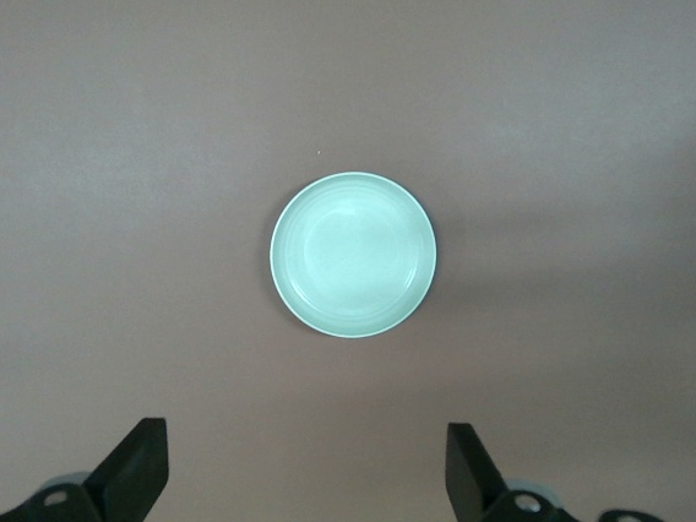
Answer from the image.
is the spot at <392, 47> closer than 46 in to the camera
yes
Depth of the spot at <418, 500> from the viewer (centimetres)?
about 57.6 cm
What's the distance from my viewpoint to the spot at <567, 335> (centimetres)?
about 55.2 cm
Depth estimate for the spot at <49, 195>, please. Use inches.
about 20.4 in
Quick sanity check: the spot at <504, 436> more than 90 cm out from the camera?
no
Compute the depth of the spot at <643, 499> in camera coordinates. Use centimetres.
about 60.1 cm
